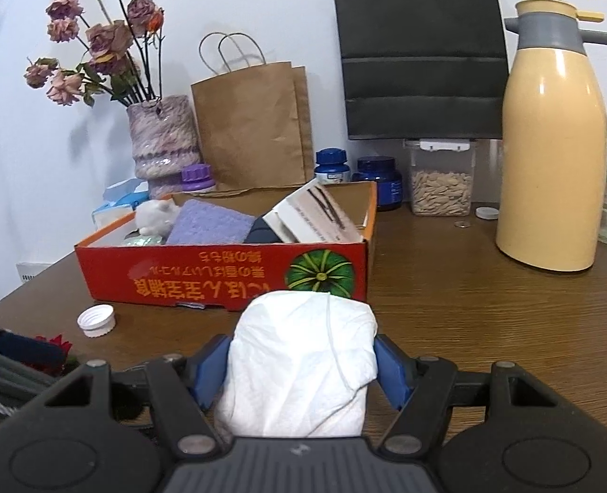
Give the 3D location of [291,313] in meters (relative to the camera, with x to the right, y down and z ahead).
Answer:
(-0.005, 0.026, 0.133)

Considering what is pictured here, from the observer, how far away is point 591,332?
0.220 meters

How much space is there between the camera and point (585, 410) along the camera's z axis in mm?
155

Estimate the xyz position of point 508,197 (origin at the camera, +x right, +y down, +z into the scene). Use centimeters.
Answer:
(23.5, -5.8, 35.1)

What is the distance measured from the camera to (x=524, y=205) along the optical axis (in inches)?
12.85

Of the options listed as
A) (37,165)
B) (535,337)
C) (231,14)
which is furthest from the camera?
(37,165)

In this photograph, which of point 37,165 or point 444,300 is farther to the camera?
point 37,165

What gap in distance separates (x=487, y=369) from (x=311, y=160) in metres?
0.471

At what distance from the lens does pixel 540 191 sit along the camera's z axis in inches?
12.02

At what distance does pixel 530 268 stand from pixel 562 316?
3.81 inches

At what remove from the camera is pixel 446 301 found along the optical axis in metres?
0.301

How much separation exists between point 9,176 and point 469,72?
1.307 m

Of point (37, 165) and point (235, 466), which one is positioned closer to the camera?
point (235, 466)

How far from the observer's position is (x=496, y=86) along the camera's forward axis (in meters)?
0.409

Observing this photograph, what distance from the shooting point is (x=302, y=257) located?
27.9cm

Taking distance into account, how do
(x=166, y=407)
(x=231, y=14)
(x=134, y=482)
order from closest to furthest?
(x=134, y=482)
(x=166, y=407)
(x=231, y=14)

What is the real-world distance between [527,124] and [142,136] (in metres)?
0.588

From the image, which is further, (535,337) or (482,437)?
(535,337)

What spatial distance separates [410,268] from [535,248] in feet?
0.486

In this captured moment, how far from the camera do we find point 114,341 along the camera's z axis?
286mm

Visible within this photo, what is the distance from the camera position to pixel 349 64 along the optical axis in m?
0.460

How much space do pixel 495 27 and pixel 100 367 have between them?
55.8cm

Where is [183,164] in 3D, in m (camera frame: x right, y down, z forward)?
(-0.217, -0.150, 0.596)
